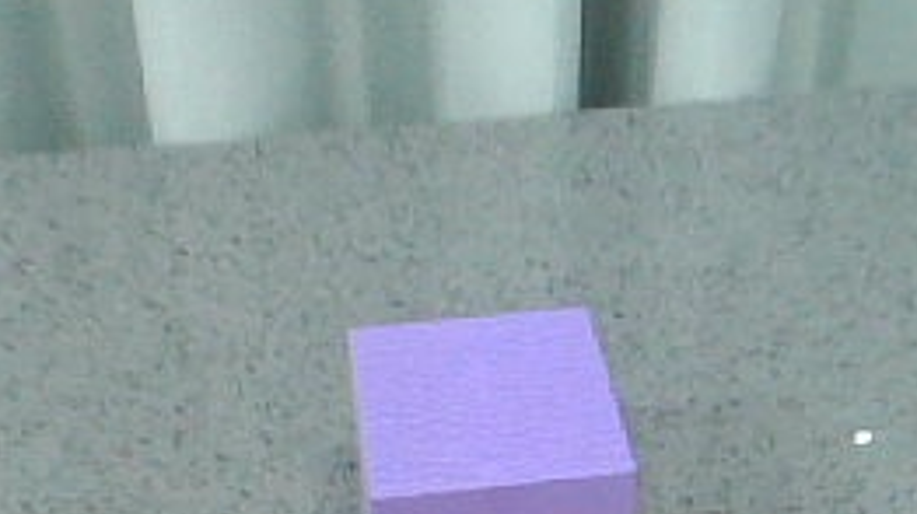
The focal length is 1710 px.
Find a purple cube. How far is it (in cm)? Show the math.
Position in the image: (495, 445)
Edge pixels: (361, 468), (629, 442)
Size in the image = √((629 - 361)² + (468 - 442)²) = 269 px
Actual size ≈ 6.1 cm
Depth = focal length × actual size / size in the image = 1710 × 6.1 / 269 = 38.8 cm
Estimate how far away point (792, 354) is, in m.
0.51
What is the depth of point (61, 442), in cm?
47.3
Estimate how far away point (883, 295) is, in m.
0.53
